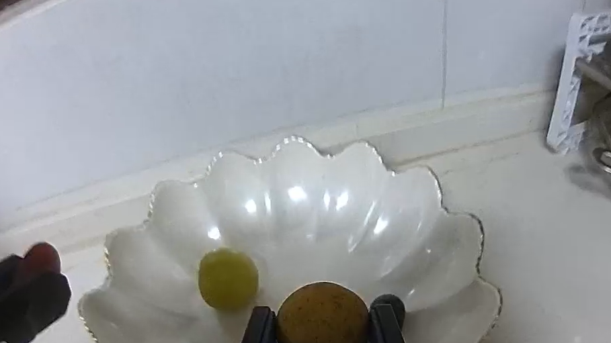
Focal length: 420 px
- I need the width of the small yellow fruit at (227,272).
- 4.5cm
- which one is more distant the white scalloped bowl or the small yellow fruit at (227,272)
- The white scalloped bowl
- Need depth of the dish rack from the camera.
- 31.6cm
